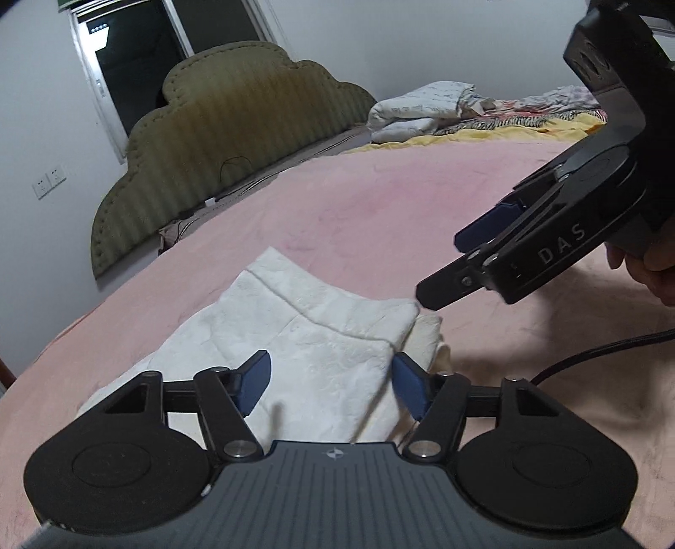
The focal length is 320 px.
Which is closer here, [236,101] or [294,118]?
[236,101]

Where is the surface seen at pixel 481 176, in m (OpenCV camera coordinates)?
(0.204, -0.146, 0.382)

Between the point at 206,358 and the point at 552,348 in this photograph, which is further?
the point at 206,358

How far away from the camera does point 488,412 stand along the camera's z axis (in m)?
0.081

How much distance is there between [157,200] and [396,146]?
107.2 cm

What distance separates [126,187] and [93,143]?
29.9 centimetres

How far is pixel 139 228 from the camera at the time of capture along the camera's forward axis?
119.6cm

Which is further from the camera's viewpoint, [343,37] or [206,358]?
[343,37]

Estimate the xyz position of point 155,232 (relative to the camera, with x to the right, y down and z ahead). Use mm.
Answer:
(-813, -228, 1252)

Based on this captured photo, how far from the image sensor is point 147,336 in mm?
345

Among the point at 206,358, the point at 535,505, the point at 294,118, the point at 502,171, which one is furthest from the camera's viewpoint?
the point at 294,118

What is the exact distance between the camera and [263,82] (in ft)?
4.691

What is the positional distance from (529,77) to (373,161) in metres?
1.403

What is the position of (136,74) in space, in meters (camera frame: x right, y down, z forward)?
(-0.994, -1.039, 1.075)

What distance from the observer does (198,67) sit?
119.2 cm

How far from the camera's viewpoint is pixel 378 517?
0.044 m

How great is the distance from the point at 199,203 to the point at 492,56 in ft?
5.779

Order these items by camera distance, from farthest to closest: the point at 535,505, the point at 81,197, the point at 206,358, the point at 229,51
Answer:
the point at 229,51 → the point at 81,197 → the point at 206,358 → the point at 535,505

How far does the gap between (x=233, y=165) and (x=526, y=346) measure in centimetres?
155.2

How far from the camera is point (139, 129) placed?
43.29 inches

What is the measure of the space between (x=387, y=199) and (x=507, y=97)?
1.608 meters

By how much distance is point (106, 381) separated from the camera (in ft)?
0.944

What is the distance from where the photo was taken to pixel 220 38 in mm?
1263
